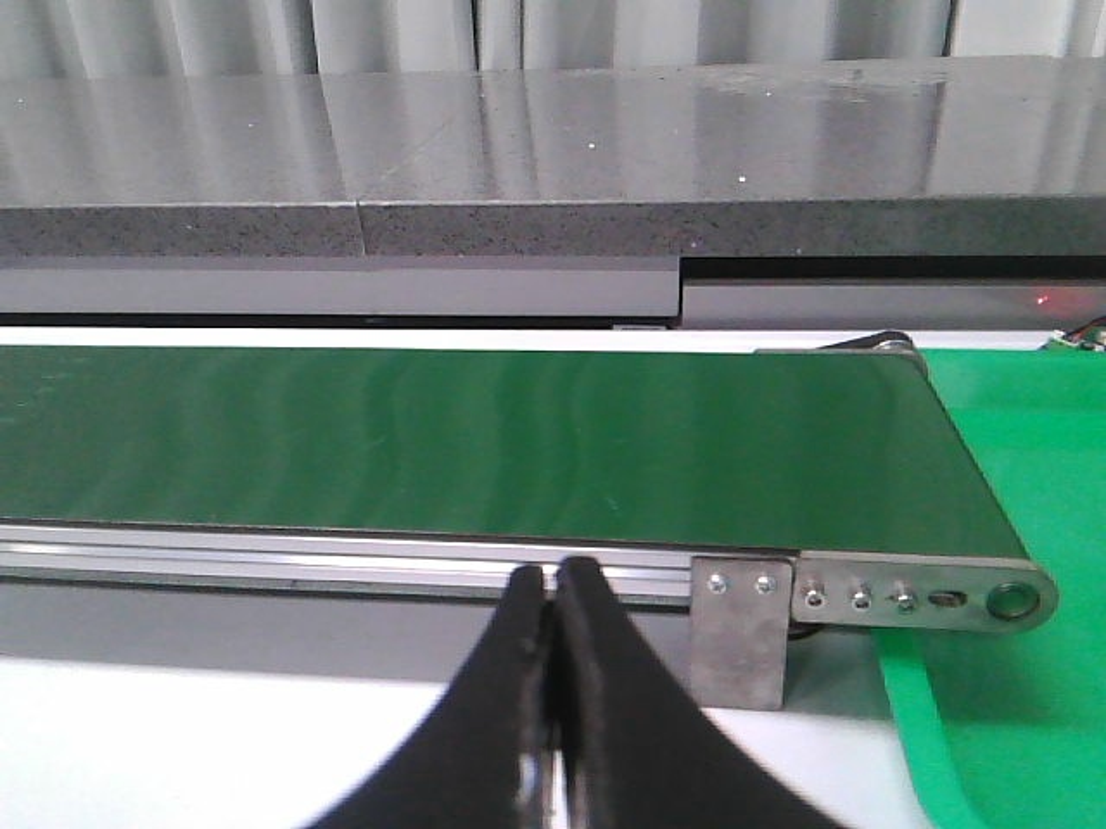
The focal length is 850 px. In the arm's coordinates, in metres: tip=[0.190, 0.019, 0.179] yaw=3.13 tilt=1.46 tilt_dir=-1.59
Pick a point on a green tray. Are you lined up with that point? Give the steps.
Green tray: at (999, 715)
Spot straight below the gripper: below the picture
Gap right in the picture ≈ 0.152 m
Gap up in the picture ≈ 0.131 m
Picture right, in the arm's axes = (cos(yaw), sin(yaw)) = (cos(3.13), sin(3.13)) = (-1.000, 0.012)
Picture up, in the arm's axes = (-sin(yaw), cos(yaw)) = (-0.012, -1.000)
Move = gap right × picture right + gap up × picture up = 0.152 × (-1.000, 0.012) + 0.131 × (-0.012, -1.000) = (-0.154, -0.129) m
New position = tip + move = (0.190, 0.019) + (-0.154, -0.129) = (0.036, -0.110) m
Length of the move = √((-0.154)² + (-0.129)²) = 0.201 m
Lined up (within 0.02 m)? 0.201 ≥ 0.02, so no
